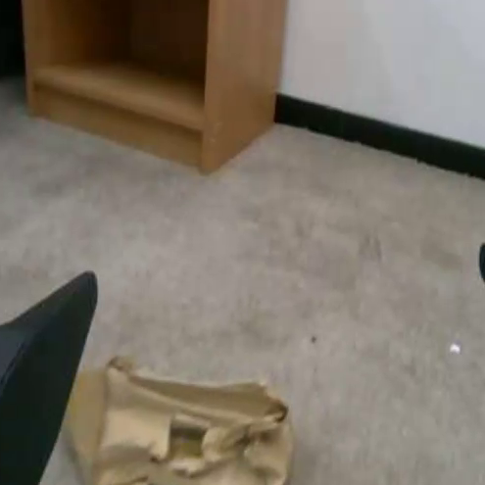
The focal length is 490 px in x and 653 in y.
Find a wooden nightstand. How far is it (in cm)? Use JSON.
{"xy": [155, 19], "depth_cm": 112.4}
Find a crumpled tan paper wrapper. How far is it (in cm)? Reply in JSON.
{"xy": [187, 448], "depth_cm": 35.6}
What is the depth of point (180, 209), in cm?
70.9
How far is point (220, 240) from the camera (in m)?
0.652
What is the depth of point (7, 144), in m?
0.822
